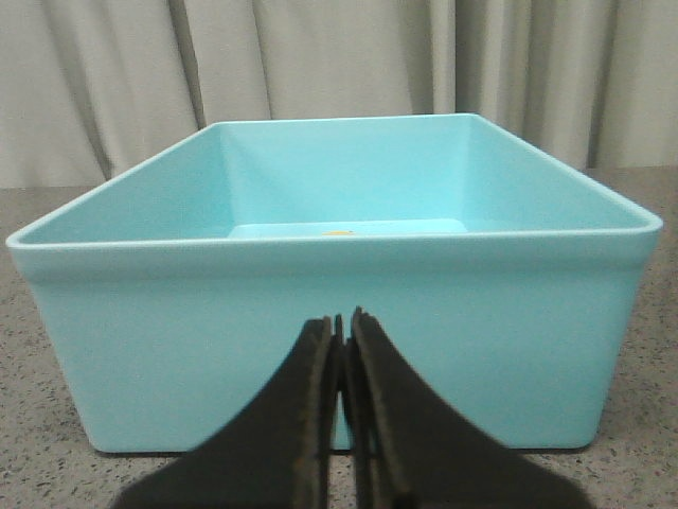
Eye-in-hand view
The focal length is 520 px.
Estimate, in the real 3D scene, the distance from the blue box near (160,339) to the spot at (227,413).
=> The blue box near (160,339) and the spot at (227,413) are 4.2 cm apart.
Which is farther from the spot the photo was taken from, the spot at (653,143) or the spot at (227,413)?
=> Seen from the camera, of the spot at (653,143) and the spot at (227,413) the further one is the spot at (653,143).
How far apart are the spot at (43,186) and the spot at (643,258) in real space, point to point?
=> The Euclidean distance from the spot at (43,186) to the spot at (643,258) measures 72.7 cm.
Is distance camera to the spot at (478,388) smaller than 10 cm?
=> no
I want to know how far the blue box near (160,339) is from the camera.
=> Seen from the camera, the blue box near (160,339) lies at a depth of 20.1 cm.
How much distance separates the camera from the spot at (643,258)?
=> The spot at (643,258) is at a depth of 18.3 cm.
